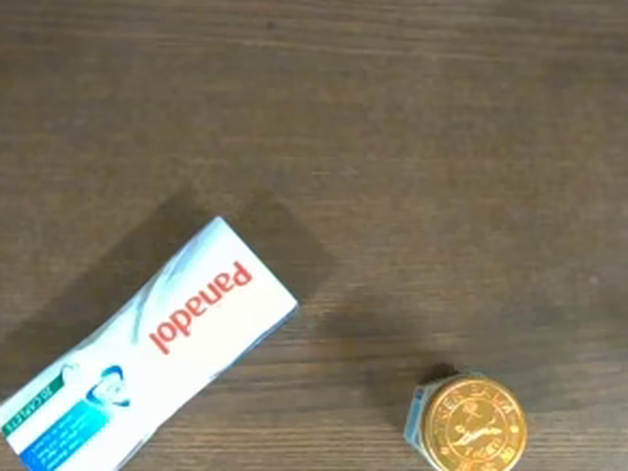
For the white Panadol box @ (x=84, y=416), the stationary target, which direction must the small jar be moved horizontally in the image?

left

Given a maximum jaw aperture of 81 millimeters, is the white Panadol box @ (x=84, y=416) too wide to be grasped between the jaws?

no

